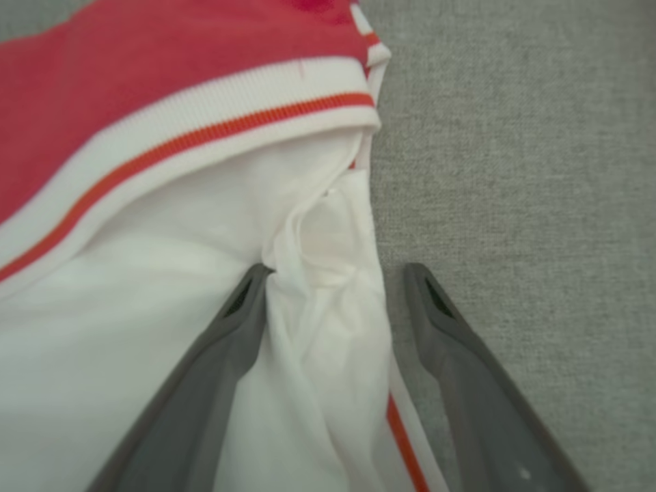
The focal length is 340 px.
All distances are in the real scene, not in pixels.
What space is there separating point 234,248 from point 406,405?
2.57 inches

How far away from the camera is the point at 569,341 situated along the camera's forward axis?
0.096 meters

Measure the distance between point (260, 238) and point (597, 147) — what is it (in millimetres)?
106

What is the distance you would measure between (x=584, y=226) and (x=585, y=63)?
0.175ft

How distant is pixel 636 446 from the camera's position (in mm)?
94

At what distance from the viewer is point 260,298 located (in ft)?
0.299

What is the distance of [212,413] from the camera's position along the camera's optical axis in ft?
0.217

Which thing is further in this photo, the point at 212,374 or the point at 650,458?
the point at 650,458

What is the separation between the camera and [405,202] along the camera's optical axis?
0.098 meters

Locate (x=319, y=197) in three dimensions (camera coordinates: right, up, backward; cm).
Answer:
(-0.2, 1.4, -9.5)

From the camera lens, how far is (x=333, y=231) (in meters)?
0.096

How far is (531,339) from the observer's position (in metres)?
0.096

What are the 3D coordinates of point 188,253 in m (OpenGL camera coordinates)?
(-0.040, -0.002, -0.097)

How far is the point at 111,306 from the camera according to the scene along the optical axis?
0.303ft

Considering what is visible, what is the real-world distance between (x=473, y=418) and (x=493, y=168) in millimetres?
70

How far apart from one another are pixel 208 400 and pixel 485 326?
0.075m

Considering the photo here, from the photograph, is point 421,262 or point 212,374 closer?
point 212,374

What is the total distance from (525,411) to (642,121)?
0.103 metres

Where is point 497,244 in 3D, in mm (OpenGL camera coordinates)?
(49, 0, -98)

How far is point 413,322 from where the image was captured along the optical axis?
0.092 metres

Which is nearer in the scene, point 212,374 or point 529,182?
point 212,374
